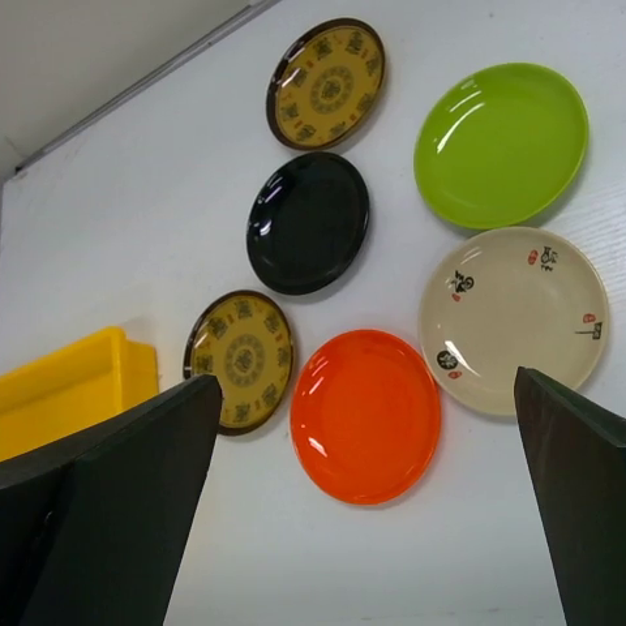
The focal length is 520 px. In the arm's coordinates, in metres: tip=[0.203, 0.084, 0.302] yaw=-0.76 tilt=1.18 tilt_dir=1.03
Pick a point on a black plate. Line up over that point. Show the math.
Black plate: at (311, 211)
Where the gripper would land: (554, 422)
Error right in the image ≈ -0.221 m
Error up in the image ≈ 0.219 m
Image right, in the arm's axes = (cos(yaw), sin(yaw)) = (cos(-0.76), sin(-0.76)) = (0.725, -0.689)
Image up, in the arm's axes = (-sin(yaw), cos(yaw)) = (0.689, 0.725)
Move = error right × image right + error up × image up = -0.221 × (0.725, -0.689) + 0.219 × (0.689, 0.725) = (-0.009, 0.311) m
New position = tip + move = (0.203, 0.084) + (-0.009, 0.311) = (0.194, 0.395) m
Distance to move = √((-0.009)² + 0.311²) = 0.311 m
Already lined up (within 0.02 m)? 0.311 ≥ 0.02, so no
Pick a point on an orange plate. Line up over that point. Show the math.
Orange plate: at (365, 403)
Where the gripper would land: (554, 422)
Error right in the image ≈ -0.161 m
Error up in the image ≈ 0.022 m
Image right, in the arm's axes = (cos(yaw), sin(yaw)) = (cos(-0.76), sin(-0.76)) = (0.725, -0.689)
Image up, in the arm's axes = (-sin(yaw), cos(yaw)) = (0.689, 0.725)
Move = error right × image right + error up × image up = -0.161 × (0.725, -0.689) + 0.022 × (0.689, 0.725) = (-0.102, 0.127) m
New position = tip + move = (0.203, 0.084) + (-0.102, 0.127) = (0.101, 0.211) m
Distance to move = √((-0.102)² + 0.127²) = 0.163 m
Already lined up (within 0.02 m)? 0.163 ≥ 0.02, so no
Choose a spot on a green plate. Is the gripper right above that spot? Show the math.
Green plate: at (502, 144)
Where the gripper would land: (554, 422)
Error right in the image ≈ -0.019 m
Error up in the image ≈ 0.237 m
Image right, in the arm's axes = (cos(yaw), sin(yaw)) = (cos(-0.76), sin(-0.76)) = (0.725, -0.689)
Image up, in the arm's axes = (-sin(yaw), cos(yaw)) = (0.689, 0.725)
Move = error right × image right + error up × image up = -0.019 × (0.725, -0.689) + 0.237 × (0.689, 0.725) = (0.150, 0.185) m
New position = tip + move = (0.203, 0.084) + (0.150, 0.185) = (0.353, 0.269) m
Distance to move = √(0.150² + 0.185²) = 0.238 m
Lined up (within 0.02 m)? 0.238 ≥ 0.02, so no
